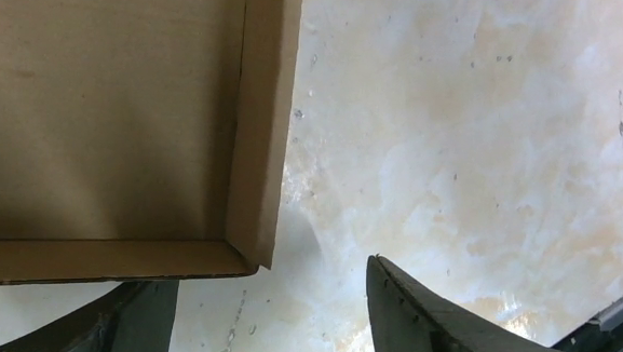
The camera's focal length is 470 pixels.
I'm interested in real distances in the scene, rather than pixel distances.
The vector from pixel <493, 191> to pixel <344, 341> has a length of 8.7 cm.
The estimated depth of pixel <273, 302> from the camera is 16.6 cm.
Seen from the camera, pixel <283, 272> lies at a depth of 16.6 cm.
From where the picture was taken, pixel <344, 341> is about 18.1 cm away.
